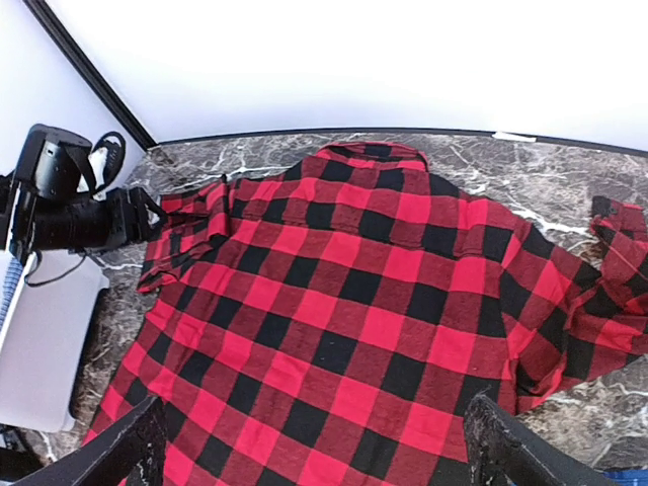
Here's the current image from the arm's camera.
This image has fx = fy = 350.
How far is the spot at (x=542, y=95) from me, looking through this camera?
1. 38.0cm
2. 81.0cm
1. 38.0cm
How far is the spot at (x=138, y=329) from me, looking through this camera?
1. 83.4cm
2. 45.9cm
2. 45.9cm
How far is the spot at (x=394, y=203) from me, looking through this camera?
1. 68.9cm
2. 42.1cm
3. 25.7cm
2. 42.1cm
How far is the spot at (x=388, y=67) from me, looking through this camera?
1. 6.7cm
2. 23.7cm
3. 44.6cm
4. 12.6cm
3. 44.6cm
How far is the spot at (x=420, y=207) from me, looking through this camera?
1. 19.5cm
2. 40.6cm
2. 40.6cm
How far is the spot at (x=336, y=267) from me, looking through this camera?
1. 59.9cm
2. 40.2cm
2. 40.2cm
